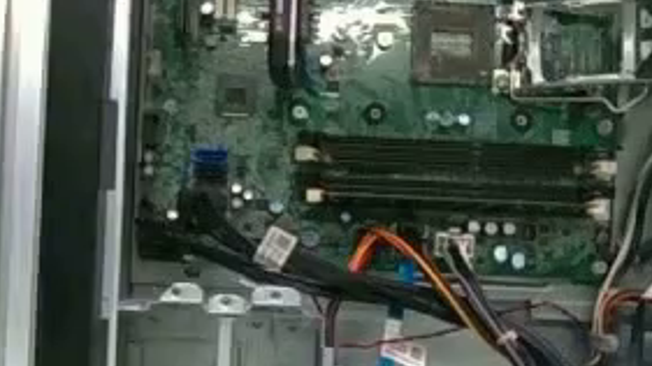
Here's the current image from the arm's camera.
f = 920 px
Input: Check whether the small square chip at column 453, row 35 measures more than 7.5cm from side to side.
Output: nope
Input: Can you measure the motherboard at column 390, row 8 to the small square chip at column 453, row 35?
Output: ~3.5cm
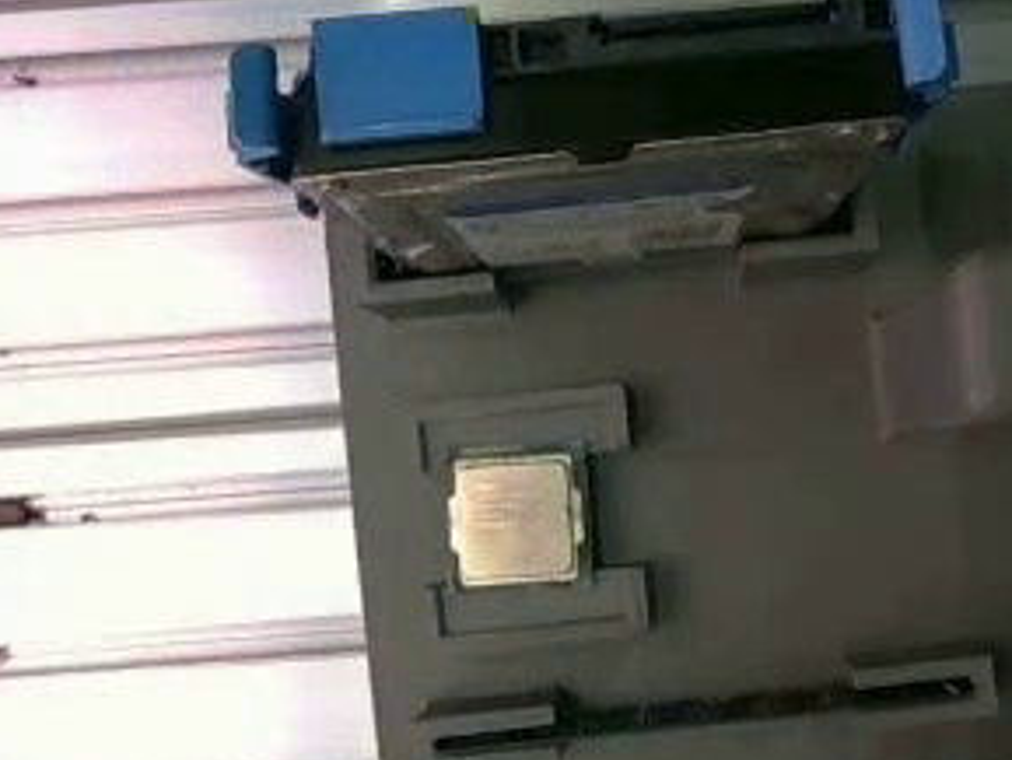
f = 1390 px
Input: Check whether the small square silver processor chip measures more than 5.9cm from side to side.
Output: nope
